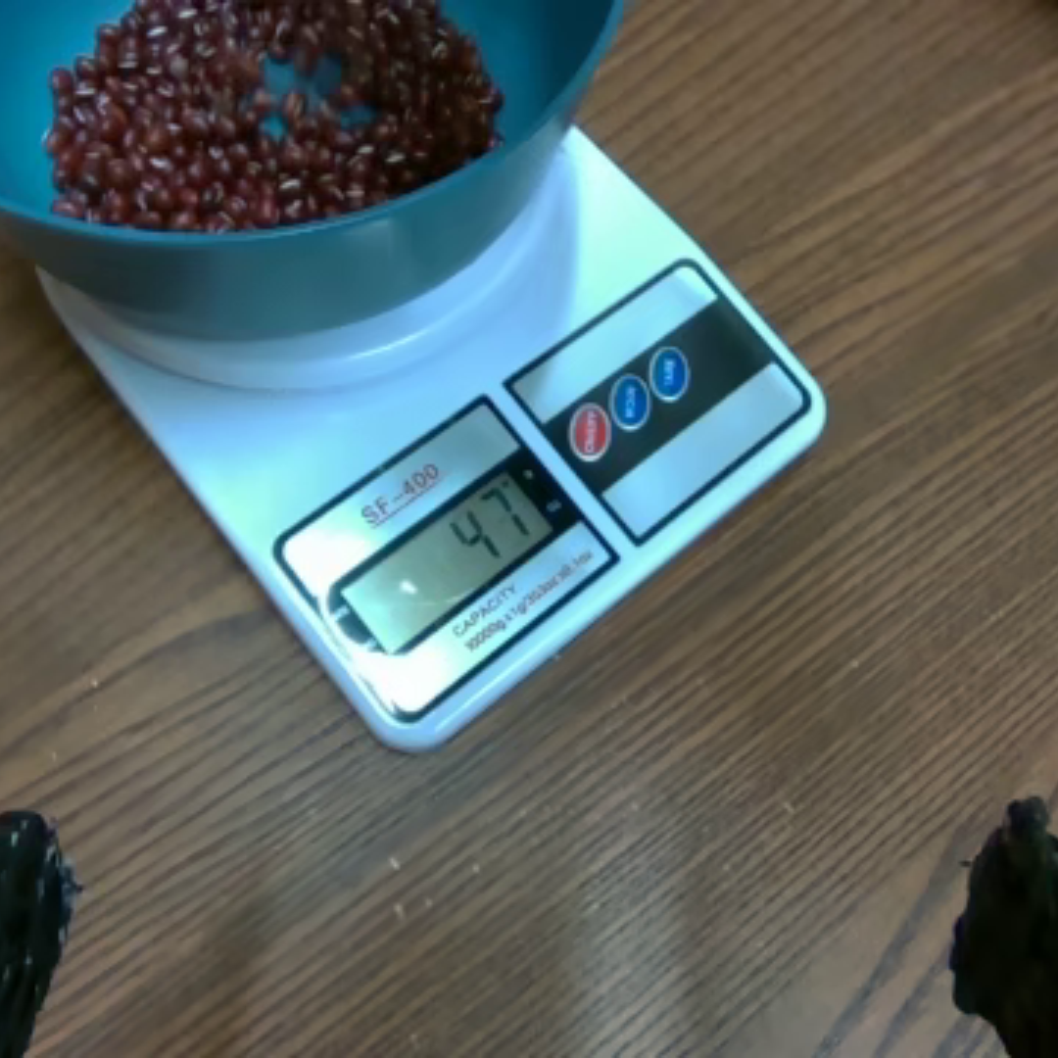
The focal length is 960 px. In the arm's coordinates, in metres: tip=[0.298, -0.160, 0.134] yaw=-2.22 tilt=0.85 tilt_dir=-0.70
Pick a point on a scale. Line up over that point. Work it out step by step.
Scale: at (251, 442)
Where the gripper would land: (492, 899)
Gap right in the image: about -0.064 m
Gap up in the image: about 0.106 m
Image right, in the arm's axes = (cos(yaw), sin(yaw)) = (cos(-2.22), sin(-2.22)) = (-0.605, -0.797)
Image up, in the arm's axes = (-sin(yaw), cos(yaw)) = (0.797, -0.605)
Move = gap right * image right + gap up * image up = -0.064 * (-0.605, -0.797) + 0.106 * (0.797, -0.605) = (0.123, -0.013) m
Goal = tip + move = (0.298, -0.160) + (0.123, -0.013) = (0.421, -0.173) m
Length of the move = sqrt(0.123^2 + (-0.013)^2) = 0.124 m
Lined up before moving (within 0.02 m)? 0.124 >= 0.02, so no
